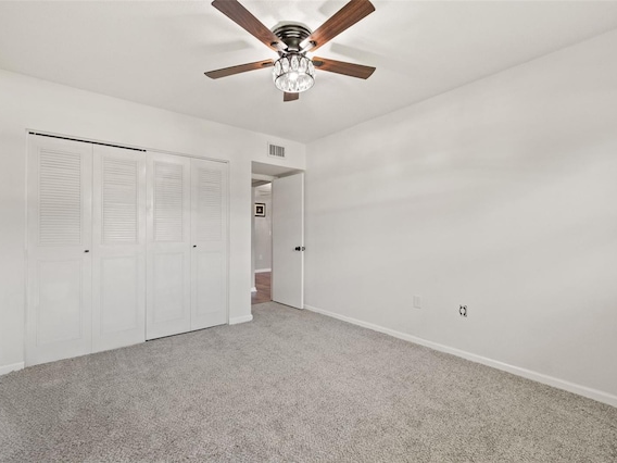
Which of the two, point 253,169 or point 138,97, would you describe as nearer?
point 138,97

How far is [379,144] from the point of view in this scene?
3.63m

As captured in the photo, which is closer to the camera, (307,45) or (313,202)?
(307,45)

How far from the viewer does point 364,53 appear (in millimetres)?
2347

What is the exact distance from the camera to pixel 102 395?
7.36 ft

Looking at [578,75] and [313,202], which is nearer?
[578,75]

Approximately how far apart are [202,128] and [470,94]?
9.42ft

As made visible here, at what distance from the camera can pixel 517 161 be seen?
2.51 metres

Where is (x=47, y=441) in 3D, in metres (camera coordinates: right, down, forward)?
(-1.43, 1.15, 1.74)

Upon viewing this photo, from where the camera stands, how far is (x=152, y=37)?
7.18ft

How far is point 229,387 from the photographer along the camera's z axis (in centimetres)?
234

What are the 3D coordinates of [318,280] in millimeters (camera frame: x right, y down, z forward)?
(149, 703, 4431)

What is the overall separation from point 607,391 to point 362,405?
1675 millimetres

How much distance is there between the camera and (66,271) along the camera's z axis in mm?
2909

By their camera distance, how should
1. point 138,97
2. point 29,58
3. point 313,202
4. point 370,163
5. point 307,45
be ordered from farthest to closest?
point 313,202 → point 370,163 → point 138,97 → point 29,58 → point 307,45

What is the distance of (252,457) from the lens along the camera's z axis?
1610 millimetres

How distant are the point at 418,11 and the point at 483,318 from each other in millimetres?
2425

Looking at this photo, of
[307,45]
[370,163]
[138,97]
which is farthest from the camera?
[370,163]

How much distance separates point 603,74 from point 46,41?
154 inches

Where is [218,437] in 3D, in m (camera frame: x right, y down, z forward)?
(-0.50, 1.16, 1.77)

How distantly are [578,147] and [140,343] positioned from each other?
421 centimetres

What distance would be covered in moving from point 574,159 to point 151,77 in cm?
342

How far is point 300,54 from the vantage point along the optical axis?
2018 millimetres
